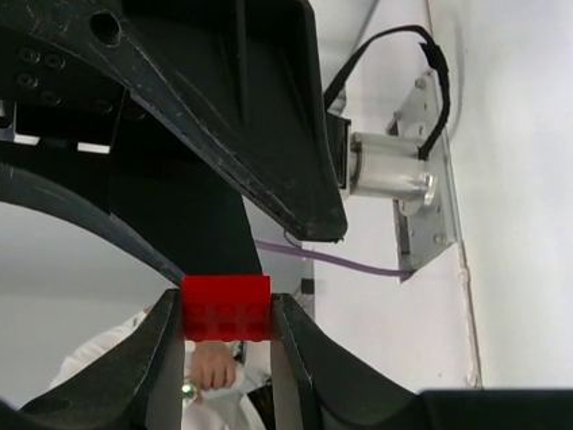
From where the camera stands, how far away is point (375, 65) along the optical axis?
75.3 centimetres

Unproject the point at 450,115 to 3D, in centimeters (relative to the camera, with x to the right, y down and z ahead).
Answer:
(16.1, -9.8, 54.0)

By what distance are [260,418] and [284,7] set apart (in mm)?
1201

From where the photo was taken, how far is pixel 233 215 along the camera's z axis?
7.76 inches

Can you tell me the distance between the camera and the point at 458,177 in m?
0.514

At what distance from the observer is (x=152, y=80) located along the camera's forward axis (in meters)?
0.144

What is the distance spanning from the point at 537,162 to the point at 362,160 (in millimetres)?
171

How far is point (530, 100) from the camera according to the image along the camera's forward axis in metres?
0.416

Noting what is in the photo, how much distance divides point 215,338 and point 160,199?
7.1cm

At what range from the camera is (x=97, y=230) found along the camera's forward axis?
0.611 ft

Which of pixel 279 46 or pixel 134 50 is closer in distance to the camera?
pixel 134 50

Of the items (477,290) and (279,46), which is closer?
(279,46)

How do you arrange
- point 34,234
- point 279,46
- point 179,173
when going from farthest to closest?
point 34,234 > point 179,173 > point 279,46

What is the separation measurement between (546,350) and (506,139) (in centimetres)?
16.7

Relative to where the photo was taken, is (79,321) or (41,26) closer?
(41,26)

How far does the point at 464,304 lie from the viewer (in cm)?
47.2

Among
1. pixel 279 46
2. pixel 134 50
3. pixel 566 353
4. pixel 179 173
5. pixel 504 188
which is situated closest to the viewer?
pixel 134 50

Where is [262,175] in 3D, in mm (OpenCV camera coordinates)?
(-6, -11, 141)

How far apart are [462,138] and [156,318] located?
451mm

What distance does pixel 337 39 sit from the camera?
894mm

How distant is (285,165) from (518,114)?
0.347 metres

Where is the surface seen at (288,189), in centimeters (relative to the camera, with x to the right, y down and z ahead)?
(0.0, -0.6, 14.0)

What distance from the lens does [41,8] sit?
13.8 centimetres
